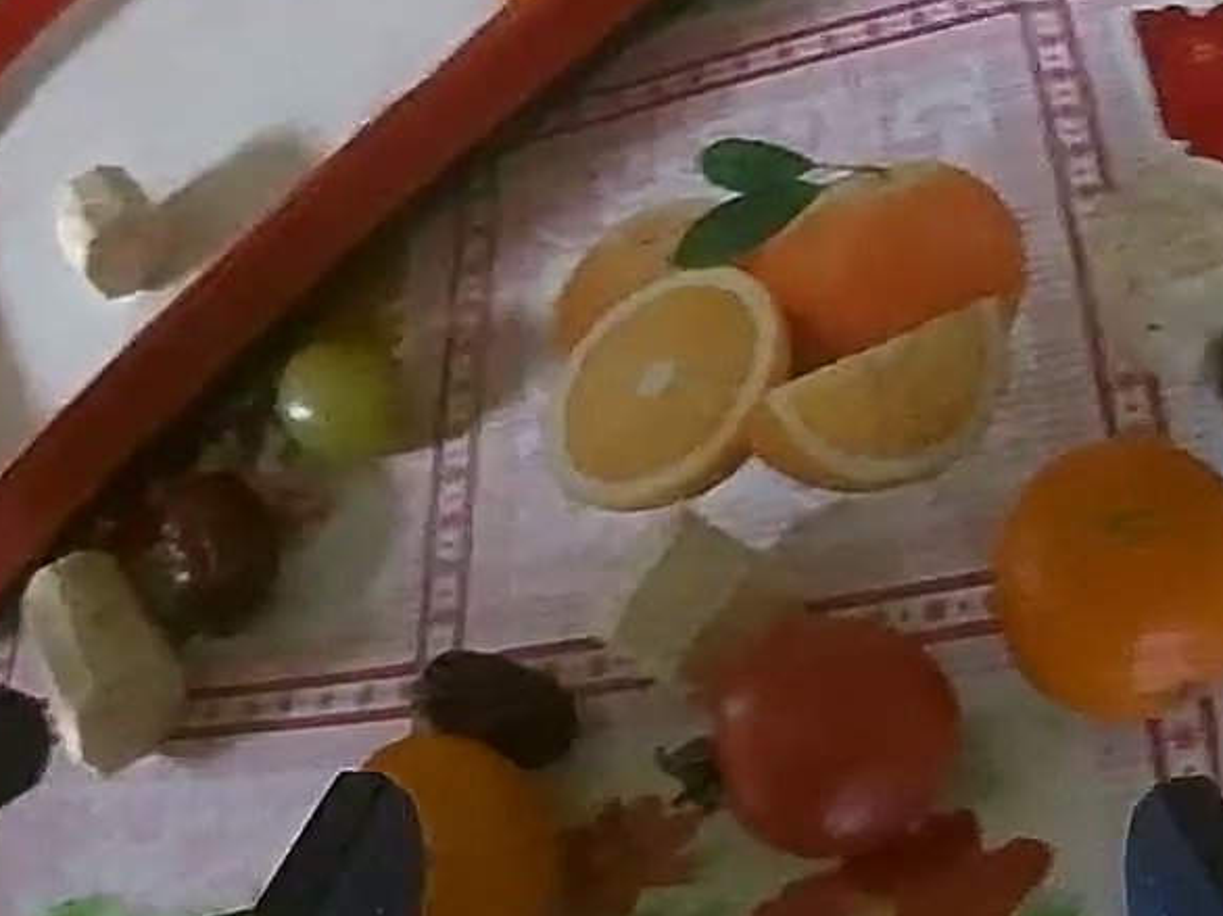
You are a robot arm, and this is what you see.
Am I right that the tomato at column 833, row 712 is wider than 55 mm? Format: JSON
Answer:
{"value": false}
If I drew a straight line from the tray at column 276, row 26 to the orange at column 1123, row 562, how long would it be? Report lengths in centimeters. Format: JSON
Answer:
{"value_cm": 27.1}
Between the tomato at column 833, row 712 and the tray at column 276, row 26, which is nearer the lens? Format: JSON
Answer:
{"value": "tomato"}
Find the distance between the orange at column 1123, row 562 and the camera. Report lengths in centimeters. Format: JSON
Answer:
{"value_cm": 15.1}
